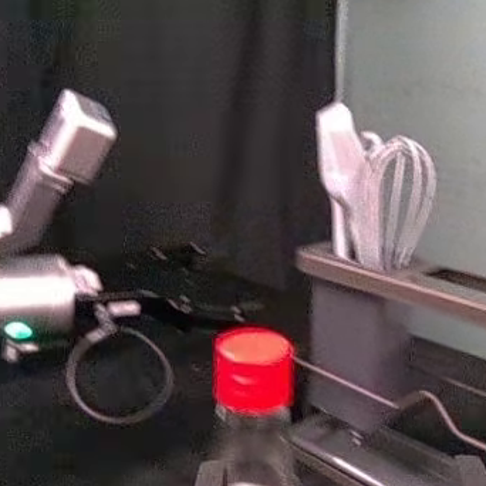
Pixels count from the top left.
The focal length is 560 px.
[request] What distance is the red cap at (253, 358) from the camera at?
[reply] around 20.8 cm
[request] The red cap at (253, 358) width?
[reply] around 2.9 cm
